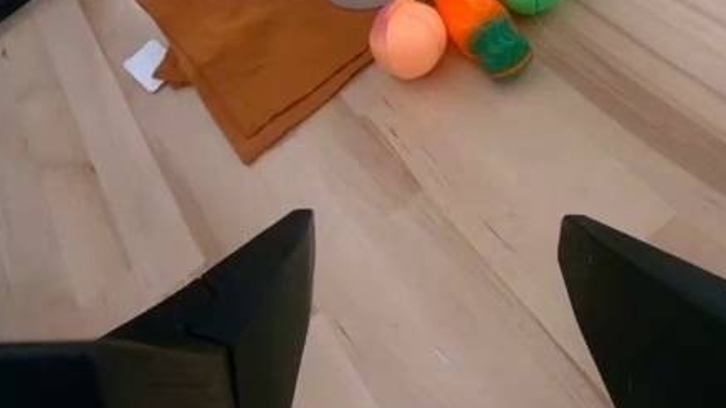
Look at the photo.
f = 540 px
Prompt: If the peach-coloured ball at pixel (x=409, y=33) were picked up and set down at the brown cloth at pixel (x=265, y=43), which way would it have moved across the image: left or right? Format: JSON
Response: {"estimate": "left"}

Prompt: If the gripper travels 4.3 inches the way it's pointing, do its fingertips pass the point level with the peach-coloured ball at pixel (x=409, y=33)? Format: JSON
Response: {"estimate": false}

